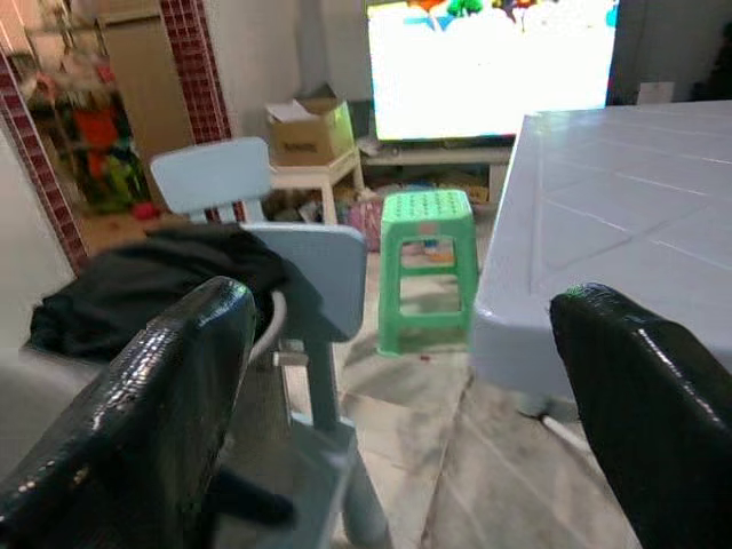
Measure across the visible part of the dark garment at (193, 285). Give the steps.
Real size ≈ 32.0 cm
Opposite edges: (33, 314), (283, 269)
Apparent size = sqrt((283 - 33)^2 + (314 - 269)^2) = 254 px
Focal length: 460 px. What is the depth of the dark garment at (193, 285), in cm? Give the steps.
Distance = focal length * real size / apparent size = 460 * 32.0 / 254 = 58.0 cm
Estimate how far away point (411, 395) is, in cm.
125.1
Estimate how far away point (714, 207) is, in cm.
37.0
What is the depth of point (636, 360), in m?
0.07
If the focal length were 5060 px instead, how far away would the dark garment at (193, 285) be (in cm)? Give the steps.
Distance = focal length * real size / apparent size = 5060 * 32.0 / 254 = 637.5 cm
